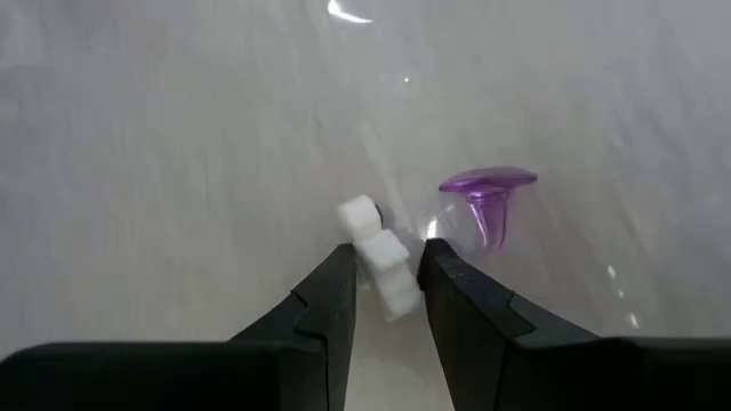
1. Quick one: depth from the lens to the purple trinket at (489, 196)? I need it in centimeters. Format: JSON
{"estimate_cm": 8.9}
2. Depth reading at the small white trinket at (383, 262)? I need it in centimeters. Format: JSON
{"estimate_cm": 9.6}
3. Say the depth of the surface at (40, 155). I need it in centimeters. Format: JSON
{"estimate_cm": 14.8}
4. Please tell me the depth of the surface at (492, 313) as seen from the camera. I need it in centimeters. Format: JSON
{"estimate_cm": 6.8}
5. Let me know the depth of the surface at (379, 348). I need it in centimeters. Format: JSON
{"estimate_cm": 9.8}
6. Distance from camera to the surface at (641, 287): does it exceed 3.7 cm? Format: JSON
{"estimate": true}
